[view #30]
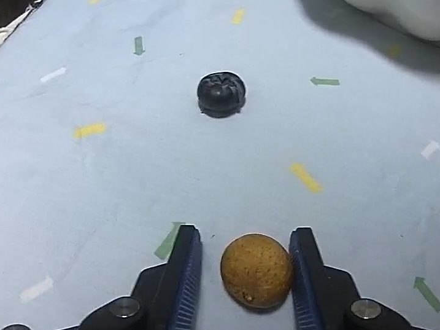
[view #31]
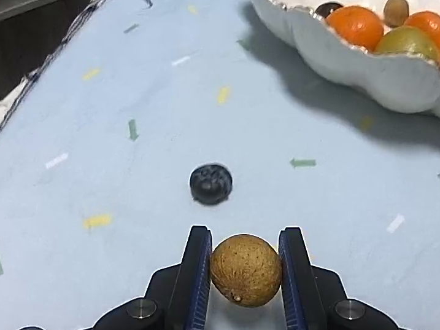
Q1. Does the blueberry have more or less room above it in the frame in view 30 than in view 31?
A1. less

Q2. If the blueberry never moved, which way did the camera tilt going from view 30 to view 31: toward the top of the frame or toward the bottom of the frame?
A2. toward the top of the frame

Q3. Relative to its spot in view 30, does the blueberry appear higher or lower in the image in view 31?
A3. lower

